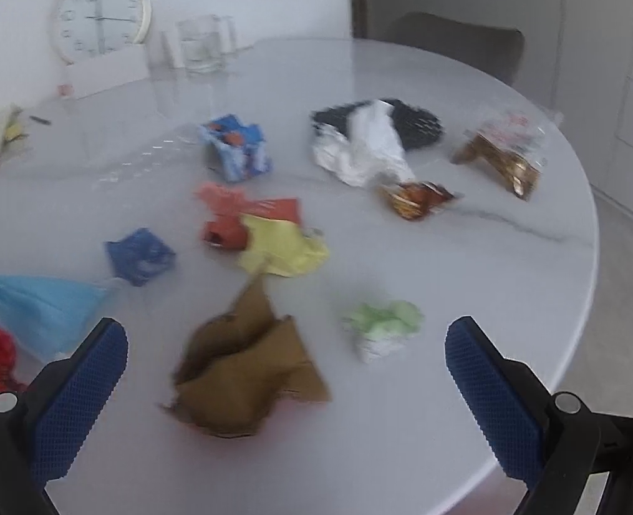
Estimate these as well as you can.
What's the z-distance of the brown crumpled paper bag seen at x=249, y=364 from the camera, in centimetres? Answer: 18.7
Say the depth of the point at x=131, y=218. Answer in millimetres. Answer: 329
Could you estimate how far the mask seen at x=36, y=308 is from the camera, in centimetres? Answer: 21.2
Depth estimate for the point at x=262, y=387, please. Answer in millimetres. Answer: 187
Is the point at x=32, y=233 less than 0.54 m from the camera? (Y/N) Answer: Y
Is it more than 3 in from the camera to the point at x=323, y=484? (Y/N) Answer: Y
